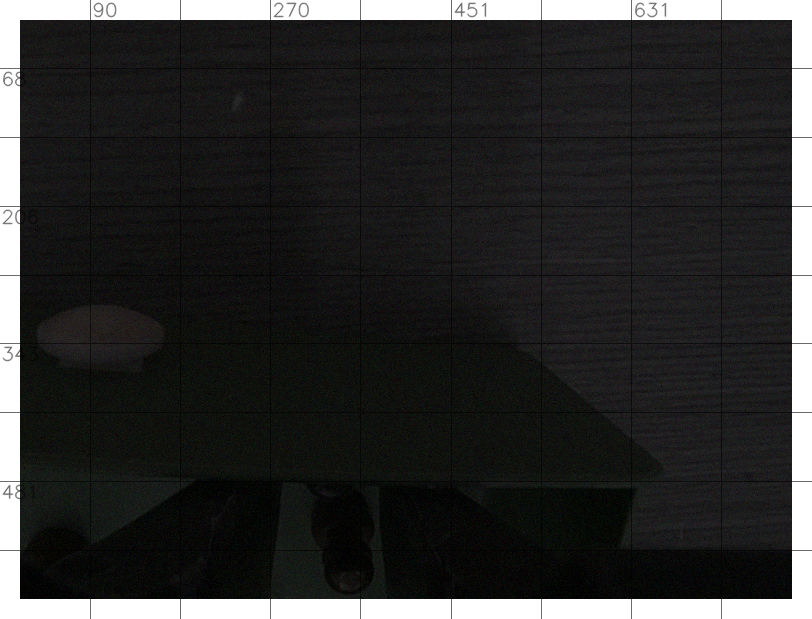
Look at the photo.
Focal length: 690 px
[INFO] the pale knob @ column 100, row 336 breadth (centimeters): 1
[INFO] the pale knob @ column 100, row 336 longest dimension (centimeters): 2
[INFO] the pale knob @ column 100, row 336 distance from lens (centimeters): 11
